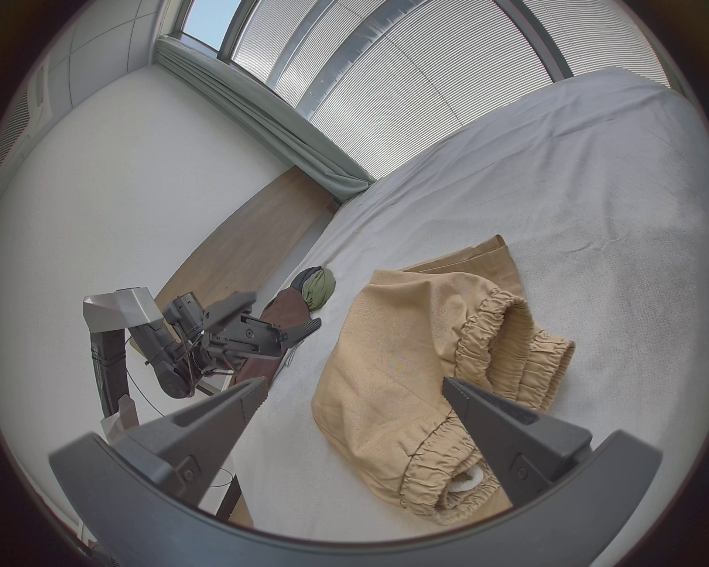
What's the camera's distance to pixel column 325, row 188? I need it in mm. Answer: 1228
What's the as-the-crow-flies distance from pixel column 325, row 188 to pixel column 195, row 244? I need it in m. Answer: 0.878
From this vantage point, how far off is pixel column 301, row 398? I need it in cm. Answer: 29.4
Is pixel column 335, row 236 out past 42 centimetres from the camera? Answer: yes
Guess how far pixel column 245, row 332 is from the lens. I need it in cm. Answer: 20.7
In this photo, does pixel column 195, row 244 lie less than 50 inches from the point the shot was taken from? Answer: yes
